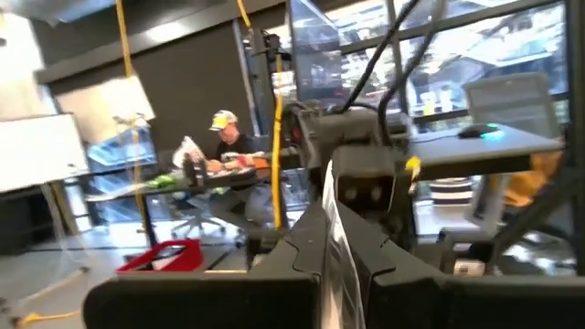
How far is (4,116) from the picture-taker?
11.123 feet

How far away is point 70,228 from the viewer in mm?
3656

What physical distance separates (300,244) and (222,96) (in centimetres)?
344.8

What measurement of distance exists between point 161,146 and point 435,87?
3144 mm

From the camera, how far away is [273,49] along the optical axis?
97.6 cm

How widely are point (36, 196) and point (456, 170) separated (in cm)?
460.4

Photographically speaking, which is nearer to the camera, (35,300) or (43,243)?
(35,300)

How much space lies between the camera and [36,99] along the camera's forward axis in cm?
366.4

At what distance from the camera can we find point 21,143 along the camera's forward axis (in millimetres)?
3285

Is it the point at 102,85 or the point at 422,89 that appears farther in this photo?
the point at 102,85

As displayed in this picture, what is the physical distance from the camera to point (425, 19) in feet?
9.267

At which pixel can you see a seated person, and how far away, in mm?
[228,143], 2781 mm

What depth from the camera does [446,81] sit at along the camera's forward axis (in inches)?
115.59

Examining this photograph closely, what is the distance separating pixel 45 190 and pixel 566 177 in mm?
4567

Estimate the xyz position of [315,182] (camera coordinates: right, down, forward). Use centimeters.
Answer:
(2.2, 1.6, 32.0)

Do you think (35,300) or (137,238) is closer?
(35,300)

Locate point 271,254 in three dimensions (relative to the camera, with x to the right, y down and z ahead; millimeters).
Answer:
(-5, 20, 68)

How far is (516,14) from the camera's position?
2.703 metres
